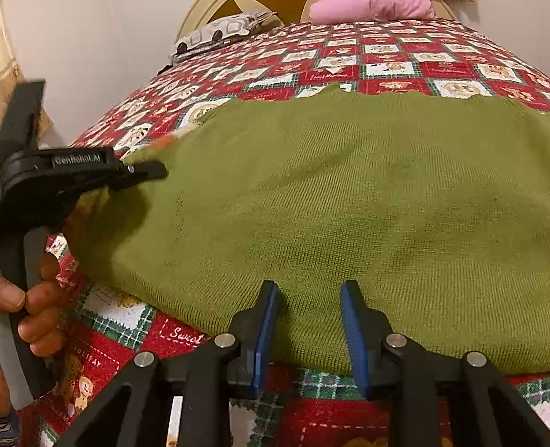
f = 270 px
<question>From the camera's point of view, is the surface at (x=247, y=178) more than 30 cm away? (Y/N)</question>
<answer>N</answer>
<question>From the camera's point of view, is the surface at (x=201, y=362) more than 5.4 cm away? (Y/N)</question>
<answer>Y</answer>
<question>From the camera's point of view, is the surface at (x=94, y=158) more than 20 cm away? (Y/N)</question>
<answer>N</answer>
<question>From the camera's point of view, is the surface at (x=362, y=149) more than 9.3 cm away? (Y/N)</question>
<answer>Y</answer>
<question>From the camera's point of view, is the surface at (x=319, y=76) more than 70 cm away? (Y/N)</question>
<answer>N</answer>
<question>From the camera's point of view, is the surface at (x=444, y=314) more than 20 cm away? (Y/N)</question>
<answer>N</answer>
